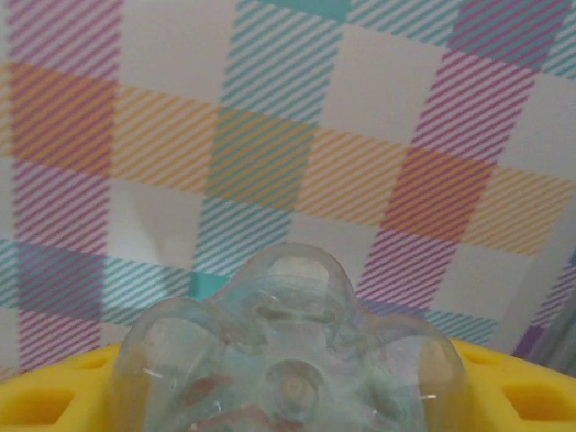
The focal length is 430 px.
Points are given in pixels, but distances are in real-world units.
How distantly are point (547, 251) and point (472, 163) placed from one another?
0.143 m

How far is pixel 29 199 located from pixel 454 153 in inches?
15.76

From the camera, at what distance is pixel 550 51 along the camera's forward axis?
36.5 cm

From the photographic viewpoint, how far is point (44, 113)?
0.362 meters

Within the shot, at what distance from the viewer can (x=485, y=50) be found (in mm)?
362

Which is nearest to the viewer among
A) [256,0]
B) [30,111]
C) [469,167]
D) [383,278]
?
[256,0]

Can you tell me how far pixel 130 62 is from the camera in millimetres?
348

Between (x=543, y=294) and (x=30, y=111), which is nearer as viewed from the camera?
(x=30, y=111)

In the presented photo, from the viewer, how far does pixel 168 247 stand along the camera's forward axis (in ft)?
1.410

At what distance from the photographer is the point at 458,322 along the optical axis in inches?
19.65

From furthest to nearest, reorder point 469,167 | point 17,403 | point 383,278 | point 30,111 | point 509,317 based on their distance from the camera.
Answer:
point 509,317 → point 383,278 → point 469,167 → point 30,111 → point 17,403

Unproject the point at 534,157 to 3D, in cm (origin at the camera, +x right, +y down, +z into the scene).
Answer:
(23.3, -5.5, 40.9)

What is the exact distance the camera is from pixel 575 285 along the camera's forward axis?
482mm

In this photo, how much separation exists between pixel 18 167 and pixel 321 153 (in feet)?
0.907

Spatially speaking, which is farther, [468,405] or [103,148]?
[103,148]

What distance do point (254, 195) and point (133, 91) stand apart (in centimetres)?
14.0

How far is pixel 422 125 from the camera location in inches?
15.27

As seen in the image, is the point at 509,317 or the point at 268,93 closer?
the point at 268,93

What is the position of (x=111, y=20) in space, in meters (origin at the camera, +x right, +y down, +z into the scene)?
(-0.140, -0.156, 0.333)

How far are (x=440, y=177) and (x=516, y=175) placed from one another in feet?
0.244

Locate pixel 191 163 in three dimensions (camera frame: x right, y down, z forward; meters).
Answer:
(-0.088, -0.048, 0.391)

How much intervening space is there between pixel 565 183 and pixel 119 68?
0.427m

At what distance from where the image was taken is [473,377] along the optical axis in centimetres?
7.5
